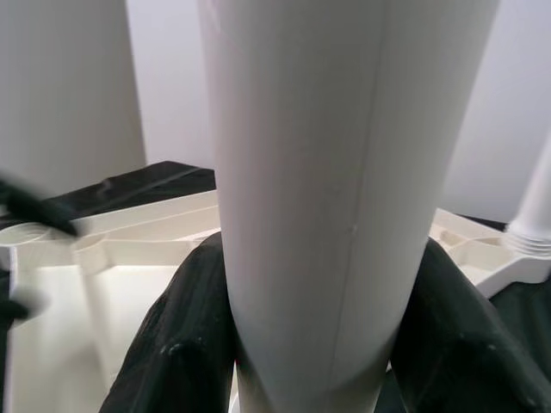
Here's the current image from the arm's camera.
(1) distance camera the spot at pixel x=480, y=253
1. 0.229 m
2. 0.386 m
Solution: 2. 0.386 m
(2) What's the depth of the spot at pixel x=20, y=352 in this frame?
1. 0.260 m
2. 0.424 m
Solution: 1. 0.260 m
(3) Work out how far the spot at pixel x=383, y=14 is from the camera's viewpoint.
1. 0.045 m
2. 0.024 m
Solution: 1. 0.045 m
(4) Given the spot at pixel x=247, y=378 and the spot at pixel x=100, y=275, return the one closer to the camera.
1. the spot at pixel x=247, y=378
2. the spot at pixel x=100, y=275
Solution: 1. the spot at pixel x=247, y=378
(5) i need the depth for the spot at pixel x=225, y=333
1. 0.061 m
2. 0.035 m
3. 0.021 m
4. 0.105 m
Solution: 1. 0.061 m
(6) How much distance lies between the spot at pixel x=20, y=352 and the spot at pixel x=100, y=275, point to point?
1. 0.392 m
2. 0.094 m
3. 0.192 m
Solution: 2. 0.094 m
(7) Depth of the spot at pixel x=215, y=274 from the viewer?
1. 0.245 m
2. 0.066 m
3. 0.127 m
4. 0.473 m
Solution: 2. 0.066 m
